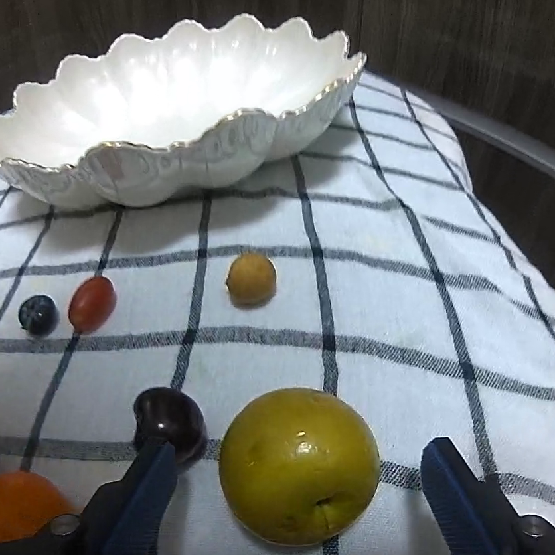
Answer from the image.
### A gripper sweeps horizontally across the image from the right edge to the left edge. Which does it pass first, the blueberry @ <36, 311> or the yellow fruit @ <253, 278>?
the yellow fruit

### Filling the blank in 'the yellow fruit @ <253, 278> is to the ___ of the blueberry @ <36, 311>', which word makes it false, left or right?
left

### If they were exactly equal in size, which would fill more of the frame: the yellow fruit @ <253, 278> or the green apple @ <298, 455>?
the green apple

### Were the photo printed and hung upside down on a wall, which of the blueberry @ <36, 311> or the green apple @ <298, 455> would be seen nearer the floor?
the blueberry

